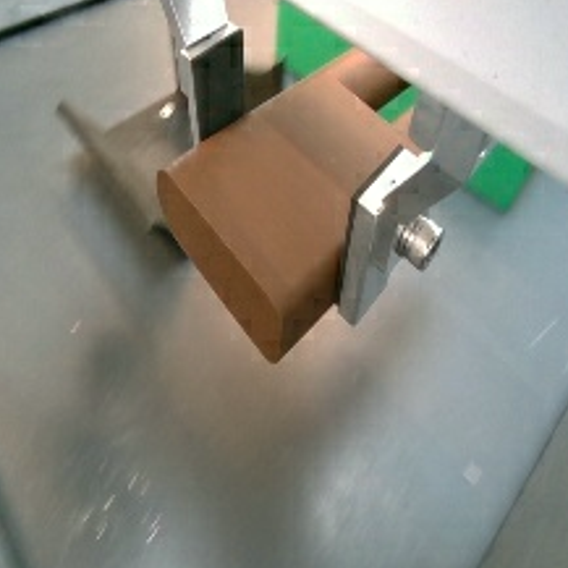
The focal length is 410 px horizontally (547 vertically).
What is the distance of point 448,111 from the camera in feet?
0.312

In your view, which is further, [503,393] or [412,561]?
[503,393]

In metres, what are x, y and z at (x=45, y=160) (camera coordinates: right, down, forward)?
(-0.183, -0.071, 0.306)

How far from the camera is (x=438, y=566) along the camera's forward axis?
18.8 centimetres

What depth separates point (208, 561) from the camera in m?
0.181

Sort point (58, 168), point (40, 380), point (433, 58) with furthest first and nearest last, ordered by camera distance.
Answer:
1. point (58, 168)
2. point (40, 380)
3. point (433, 58)

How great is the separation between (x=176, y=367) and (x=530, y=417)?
0.651 feet

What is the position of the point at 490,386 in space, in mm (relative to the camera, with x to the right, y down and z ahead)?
(119, 44, 238)

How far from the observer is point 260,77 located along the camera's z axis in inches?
10.45

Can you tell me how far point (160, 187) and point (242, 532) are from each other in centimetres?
12.5

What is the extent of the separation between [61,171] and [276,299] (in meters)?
0.260

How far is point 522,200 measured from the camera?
1.053 feet

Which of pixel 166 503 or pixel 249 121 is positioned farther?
pixel 166 503

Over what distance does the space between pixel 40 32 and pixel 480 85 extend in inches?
18.05

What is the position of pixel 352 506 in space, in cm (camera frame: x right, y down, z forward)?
(3.3, 8.2, 19.9)

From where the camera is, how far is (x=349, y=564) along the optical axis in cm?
18.6

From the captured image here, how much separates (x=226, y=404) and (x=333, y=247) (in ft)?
0.400

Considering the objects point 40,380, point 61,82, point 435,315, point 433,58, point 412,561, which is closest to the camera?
point 433,58

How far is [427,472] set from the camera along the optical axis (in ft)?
0.690

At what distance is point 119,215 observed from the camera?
0.928ft

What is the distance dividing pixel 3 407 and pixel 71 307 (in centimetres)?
5.5

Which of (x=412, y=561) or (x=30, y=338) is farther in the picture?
(x=30, y=338)

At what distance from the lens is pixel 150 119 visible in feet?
1.071
